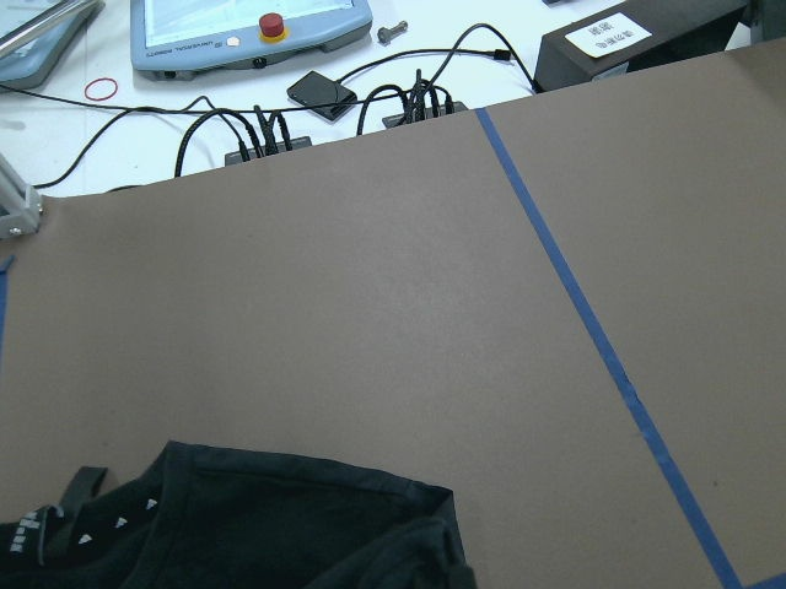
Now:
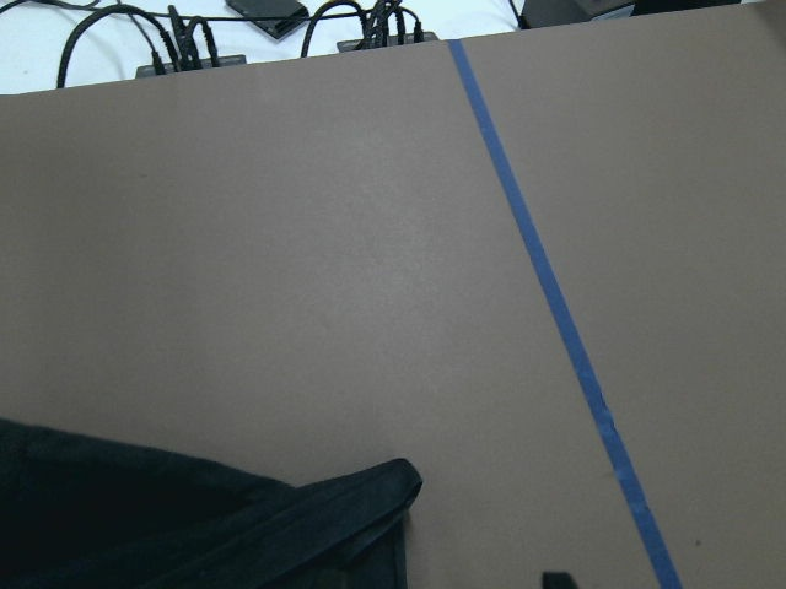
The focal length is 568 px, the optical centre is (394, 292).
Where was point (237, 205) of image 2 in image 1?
[323, 251]
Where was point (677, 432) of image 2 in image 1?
[691, 399]
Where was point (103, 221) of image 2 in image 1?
[224, 271]
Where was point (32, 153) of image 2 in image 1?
[167, 226]
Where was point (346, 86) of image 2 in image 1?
[398, 153]
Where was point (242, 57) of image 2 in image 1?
[307, 138]
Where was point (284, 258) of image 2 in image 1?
[362, 288]
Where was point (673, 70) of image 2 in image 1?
[664, 113]
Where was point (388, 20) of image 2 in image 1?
[424, 96]
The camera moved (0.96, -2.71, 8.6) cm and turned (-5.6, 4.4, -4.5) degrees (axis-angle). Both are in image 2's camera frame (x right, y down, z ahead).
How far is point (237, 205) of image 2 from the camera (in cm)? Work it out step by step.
Same point in image 1: (323, 251)
Lens distortion: small
With the camera's turn undone = (323, 251) rotated by (5.6, -4.4, 4.5) degrees = (283, 186)
Parallax in x = 283 - 237 = 46 px
Pixels from centre = 283 - 394 = -111 px
Depth = (focal length * move right - pixels from centre * move ahead) / parallax = (568 * 0.96 - (-111) * 8.6) / 46 = (545.28 - (-954.6)) / 46 = 1499.88 / 46 = 32.6 cm
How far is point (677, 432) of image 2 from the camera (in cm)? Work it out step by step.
Same point in image 1: (691, 399)
Lens distortion: small
With the camera's turn undone = (691, 399) rotated by (5.6, -4.4, 4.5) degrees = (627, 360)
Parallax in y = 360 - 432 = -72 px
Pixels from centre = 360 - 292 = 68 px
Depth = (focal length * move down - pixels from centre * move ahead) / parallax = (568 * (-2.71) - 68 * 8.6) / (-72) = (-1539.28 - 584.8) / (-72) = -2124.08 / (-72) = 29.5 cm
